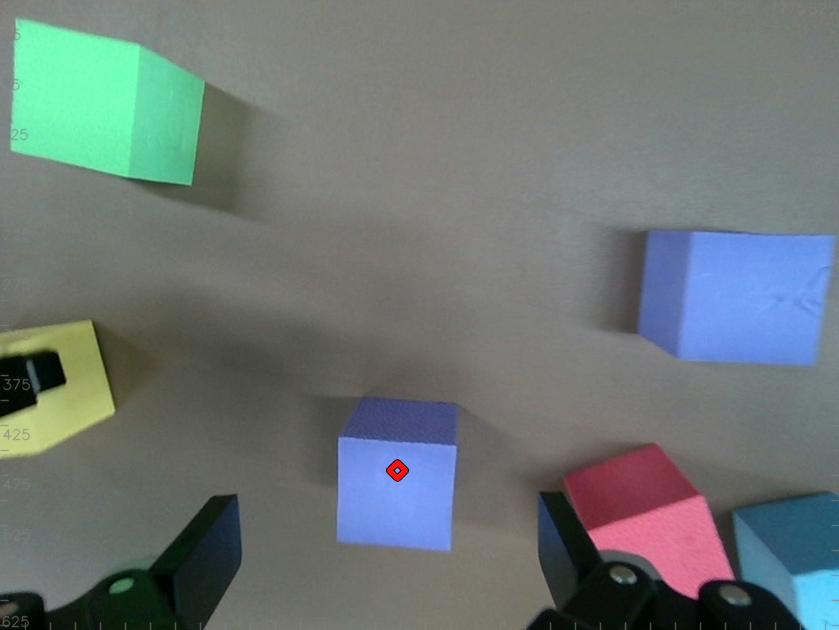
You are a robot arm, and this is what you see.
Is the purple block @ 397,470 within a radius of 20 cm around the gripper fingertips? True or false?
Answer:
true
